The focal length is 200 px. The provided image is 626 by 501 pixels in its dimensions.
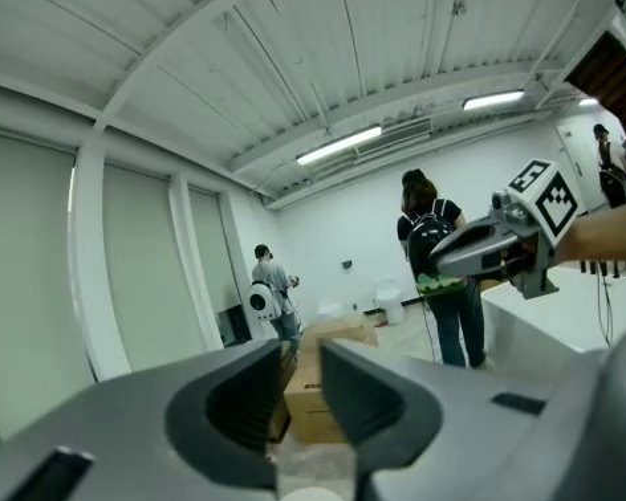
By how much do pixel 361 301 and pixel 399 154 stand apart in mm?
2680

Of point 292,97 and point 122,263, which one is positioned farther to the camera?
point 292,97

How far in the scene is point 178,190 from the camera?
182.0cm

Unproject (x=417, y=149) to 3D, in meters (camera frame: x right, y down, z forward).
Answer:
(1.773, -1.704, 2.956)

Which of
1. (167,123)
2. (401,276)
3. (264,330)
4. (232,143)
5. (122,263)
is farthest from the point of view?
(401,276)

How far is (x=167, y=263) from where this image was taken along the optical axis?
1651mm

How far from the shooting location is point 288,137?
7.356 ft

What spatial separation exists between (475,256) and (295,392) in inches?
50.34

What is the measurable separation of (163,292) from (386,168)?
3.884 m

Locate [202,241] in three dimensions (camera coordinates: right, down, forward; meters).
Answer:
(-1.307, -0.096, 2.174)

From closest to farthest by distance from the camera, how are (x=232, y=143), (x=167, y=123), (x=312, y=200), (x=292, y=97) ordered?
(x=167, y=123)
(x=292, y=97)
(x=232, y=143)
(x=312, y=200)

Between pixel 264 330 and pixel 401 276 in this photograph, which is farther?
pixel 401 276

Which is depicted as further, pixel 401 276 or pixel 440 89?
pixel 401 276

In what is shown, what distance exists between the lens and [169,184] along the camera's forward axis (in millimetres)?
1840

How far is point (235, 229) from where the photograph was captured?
260.8 cm

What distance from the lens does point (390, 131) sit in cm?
267.0

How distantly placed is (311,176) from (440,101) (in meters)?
2.555

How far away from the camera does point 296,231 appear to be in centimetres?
392.7

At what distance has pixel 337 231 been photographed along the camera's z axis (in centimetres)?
372.9

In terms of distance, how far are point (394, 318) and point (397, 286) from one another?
21.15 inches

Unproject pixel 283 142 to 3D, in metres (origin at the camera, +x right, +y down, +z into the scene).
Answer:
(-0.363, -1.336, 2.262)

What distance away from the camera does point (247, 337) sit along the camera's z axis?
2.563 m

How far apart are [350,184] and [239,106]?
2.503 metres
